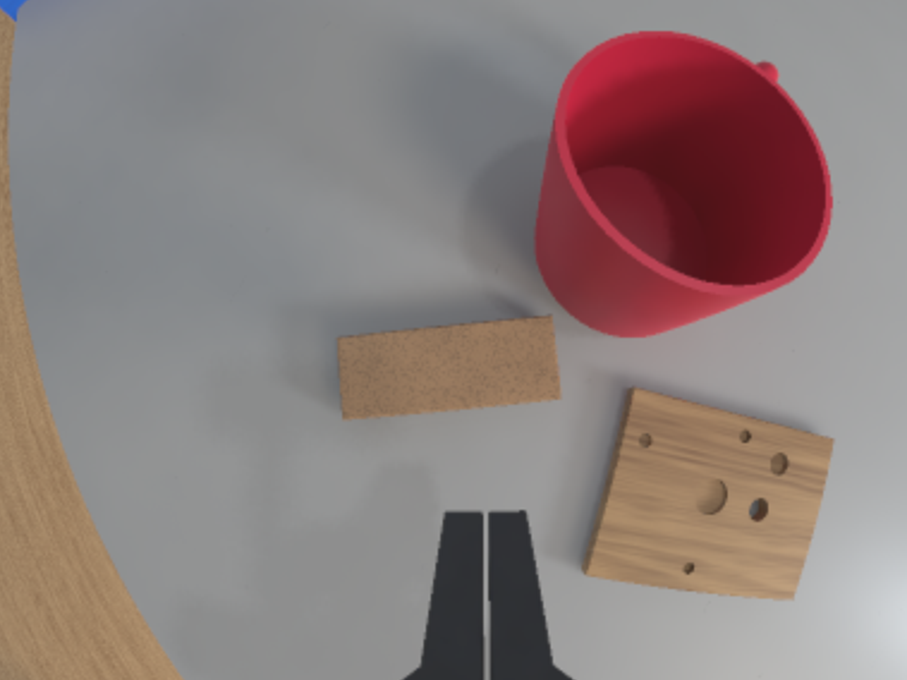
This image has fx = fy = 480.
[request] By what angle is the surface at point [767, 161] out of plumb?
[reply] 1 degree
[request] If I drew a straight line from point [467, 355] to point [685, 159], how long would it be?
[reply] 0.118 m
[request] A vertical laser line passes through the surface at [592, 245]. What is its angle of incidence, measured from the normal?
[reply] 89 degrees
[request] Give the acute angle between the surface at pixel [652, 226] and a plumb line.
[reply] 90 degrees
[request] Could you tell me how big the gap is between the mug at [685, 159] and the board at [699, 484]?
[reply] 0.020 m
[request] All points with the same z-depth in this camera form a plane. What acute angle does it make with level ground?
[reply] 9 degrees
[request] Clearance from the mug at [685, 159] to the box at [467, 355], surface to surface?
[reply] 0.008 m
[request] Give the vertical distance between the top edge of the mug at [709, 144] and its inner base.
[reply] 0.081 m
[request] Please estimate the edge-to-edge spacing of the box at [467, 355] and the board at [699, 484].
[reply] 0.027 m
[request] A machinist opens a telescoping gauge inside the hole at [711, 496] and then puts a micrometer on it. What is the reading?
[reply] 0.015 m
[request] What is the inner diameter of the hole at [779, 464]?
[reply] 0.010 m
